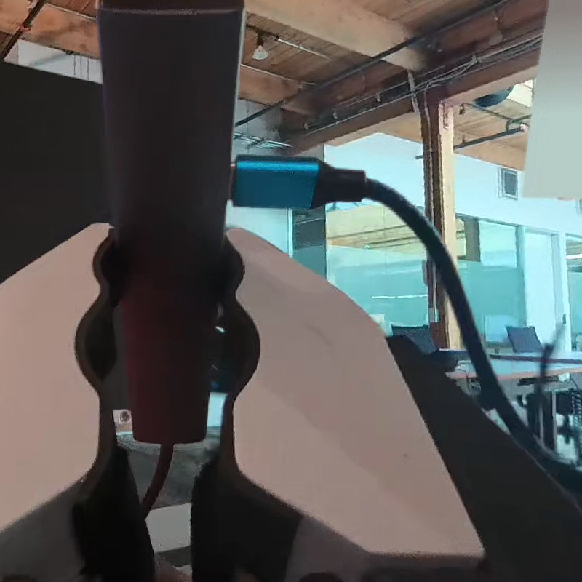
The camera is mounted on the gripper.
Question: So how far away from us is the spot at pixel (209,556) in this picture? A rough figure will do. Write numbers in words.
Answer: Two hundred sixty-three millimetres.

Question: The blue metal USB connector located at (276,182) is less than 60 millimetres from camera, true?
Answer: No.

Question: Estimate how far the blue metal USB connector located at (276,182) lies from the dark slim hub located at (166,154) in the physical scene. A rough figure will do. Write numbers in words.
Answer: Twenty-nine millimetres.

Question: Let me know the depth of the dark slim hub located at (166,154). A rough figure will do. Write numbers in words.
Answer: Ninety-seven millimetres.

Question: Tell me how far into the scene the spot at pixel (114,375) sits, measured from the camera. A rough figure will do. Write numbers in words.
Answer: Six hundred four millimetres.

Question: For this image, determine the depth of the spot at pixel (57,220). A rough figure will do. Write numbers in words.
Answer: Six hundred thirty-two millimetres.

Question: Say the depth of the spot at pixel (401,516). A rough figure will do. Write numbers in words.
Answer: Seventy-one millimetres.

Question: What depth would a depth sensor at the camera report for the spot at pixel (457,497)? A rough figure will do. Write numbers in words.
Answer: Seventy-five millimetres.

